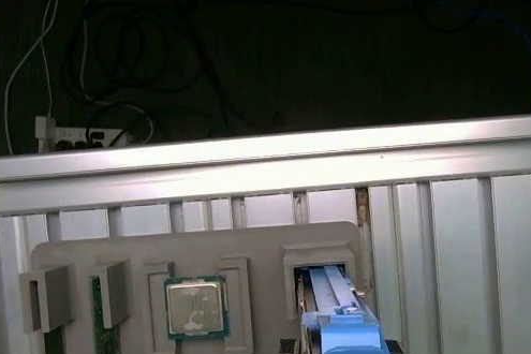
Give me the depth of the square silver processor chip at pixel (x=194, y=298). I need it in m.
Around 0.252 m
Width across the square silver processor chip at pixel (x=194, y=298), please. I need it in m.
Around 0.034 m
